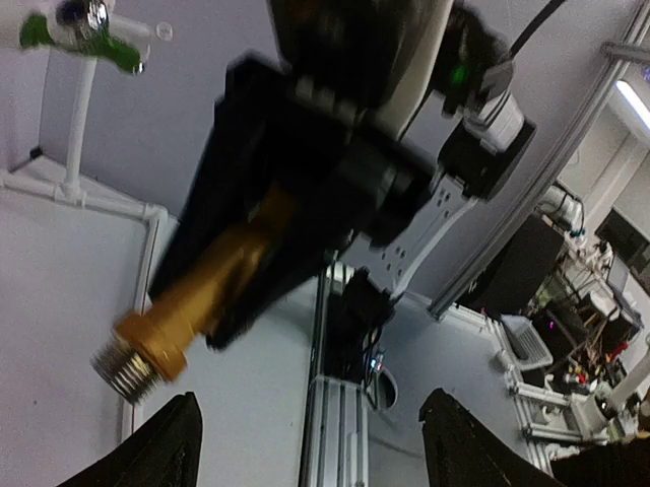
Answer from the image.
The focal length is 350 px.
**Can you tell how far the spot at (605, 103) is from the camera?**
roughly 479 mm

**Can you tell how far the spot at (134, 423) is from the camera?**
roughly 341 mm

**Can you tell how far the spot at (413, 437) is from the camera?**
roughly 500 mm

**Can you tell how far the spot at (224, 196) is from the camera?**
roughly 116 mm

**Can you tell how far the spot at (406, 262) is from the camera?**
roughly 486 mm

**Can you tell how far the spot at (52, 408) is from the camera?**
roughly 296 mm

